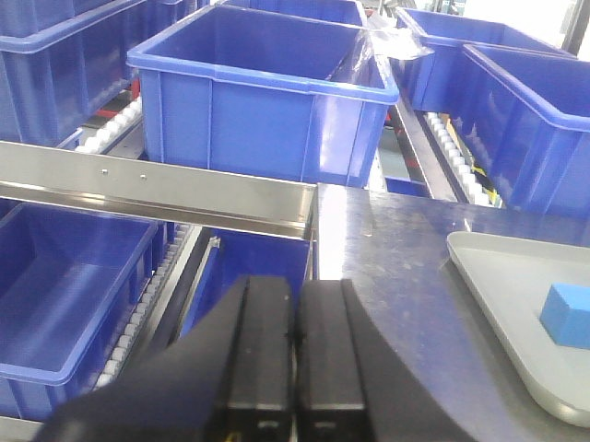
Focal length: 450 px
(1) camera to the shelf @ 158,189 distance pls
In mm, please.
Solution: 666 mm
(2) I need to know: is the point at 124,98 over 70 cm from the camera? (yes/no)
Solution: Yes
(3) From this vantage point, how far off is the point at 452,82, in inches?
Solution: 41.5 in
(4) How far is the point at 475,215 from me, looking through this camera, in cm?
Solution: 59.5 cm
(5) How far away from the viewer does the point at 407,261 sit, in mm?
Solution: 462 mm
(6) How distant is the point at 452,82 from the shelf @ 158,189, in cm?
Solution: 73.7 cm
